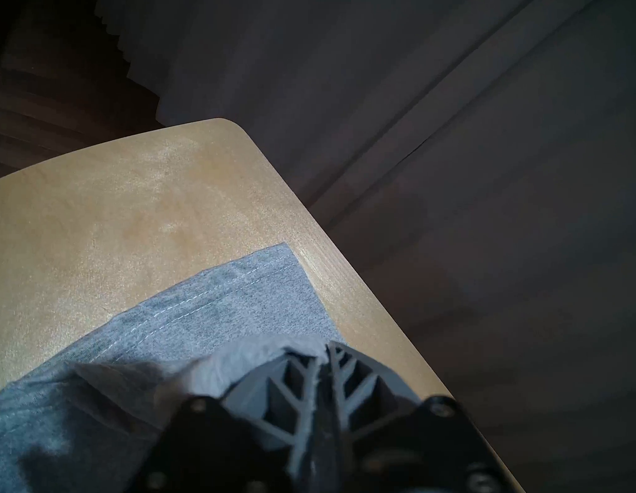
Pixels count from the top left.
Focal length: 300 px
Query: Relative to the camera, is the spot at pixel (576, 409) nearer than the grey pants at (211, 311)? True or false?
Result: false
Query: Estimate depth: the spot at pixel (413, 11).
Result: ~56.2 cm
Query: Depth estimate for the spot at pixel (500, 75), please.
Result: ~53.2 cm
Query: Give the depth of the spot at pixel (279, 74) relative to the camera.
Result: ~79.9 cm
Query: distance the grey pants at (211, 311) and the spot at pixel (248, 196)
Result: ~9.9 cm
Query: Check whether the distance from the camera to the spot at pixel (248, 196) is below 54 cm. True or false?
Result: true
